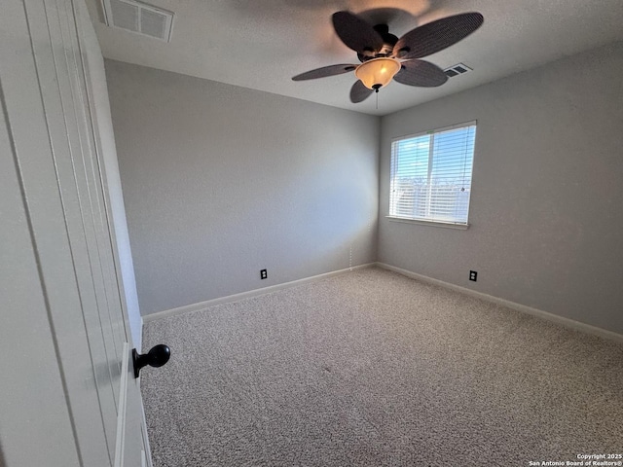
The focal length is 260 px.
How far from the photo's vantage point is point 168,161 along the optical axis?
2.46 m

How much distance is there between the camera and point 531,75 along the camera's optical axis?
2361mm

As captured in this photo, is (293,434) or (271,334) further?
(271,334)

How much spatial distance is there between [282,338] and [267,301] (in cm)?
79

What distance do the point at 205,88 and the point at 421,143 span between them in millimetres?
2626

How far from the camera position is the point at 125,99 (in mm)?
2230

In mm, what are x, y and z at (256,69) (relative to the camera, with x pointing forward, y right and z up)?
(2332, -497, 1481)

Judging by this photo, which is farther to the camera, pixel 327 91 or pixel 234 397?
pixel 327 91

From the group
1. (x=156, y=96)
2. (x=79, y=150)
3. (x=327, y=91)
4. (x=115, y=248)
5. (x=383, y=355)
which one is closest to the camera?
(x=79, y=150)

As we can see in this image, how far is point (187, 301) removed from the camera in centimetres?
270

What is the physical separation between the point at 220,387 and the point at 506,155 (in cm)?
325

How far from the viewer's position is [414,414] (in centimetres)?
146

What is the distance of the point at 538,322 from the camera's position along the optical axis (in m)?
2.40

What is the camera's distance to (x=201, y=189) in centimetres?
265

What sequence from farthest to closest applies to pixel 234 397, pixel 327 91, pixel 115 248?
pixel 327 91 > pixel 234 397 > pixel 115 248

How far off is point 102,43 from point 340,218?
2.90m

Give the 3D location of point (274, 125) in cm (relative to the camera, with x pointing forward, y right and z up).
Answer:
(296, -43, 123)

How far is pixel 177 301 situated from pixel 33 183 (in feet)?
9.11

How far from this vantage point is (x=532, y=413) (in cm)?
144

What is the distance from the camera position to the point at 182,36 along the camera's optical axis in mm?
1846

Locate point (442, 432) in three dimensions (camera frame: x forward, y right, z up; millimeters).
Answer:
(1354, 686, -1043)

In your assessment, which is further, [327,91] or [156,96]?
[327,91]

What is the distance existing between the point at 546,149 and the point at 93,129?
3.20m
